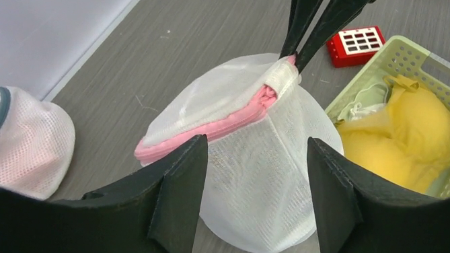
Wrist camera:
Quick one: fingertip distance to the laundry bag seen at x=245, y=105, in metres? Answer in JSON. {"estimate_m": 0.028}
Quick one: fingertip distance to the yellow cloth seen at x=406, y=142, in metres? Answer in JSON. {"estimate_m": 0.365}
